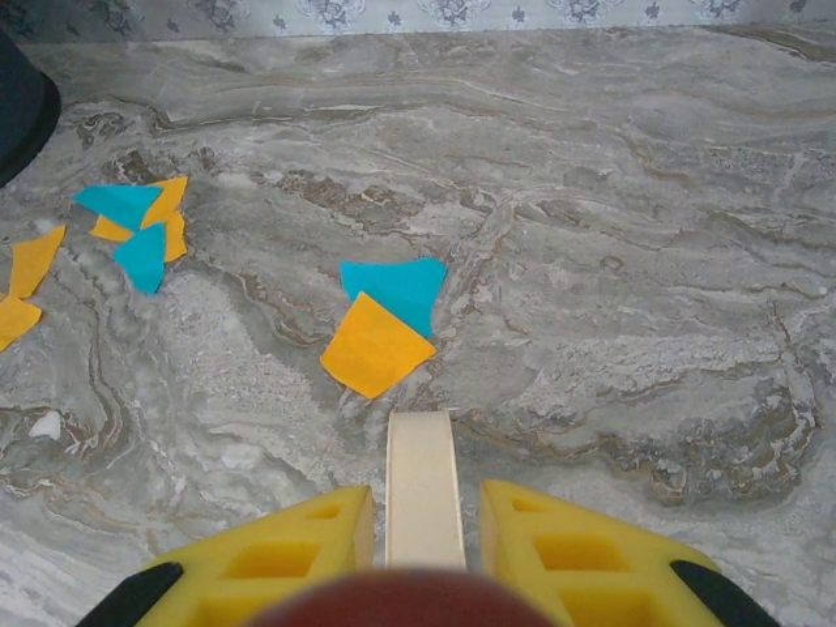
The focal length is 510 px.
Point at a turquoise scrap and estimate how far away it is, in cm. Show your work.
Location: (405, 288)
Edge pixels: (341, 276), (435, 298)
Size in pixels = √((435 − 341)² + (298 − 276)²) = 97 px
True size ≈ 6.8 cm
Depth = focal length × true size ÷ size in pixels = 510 × 6.8 ÷ 97 = 35.8 cm
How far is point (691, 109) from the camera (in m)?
0.398
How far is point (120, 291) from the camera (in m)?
0.367
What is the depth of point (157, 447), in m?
0.304
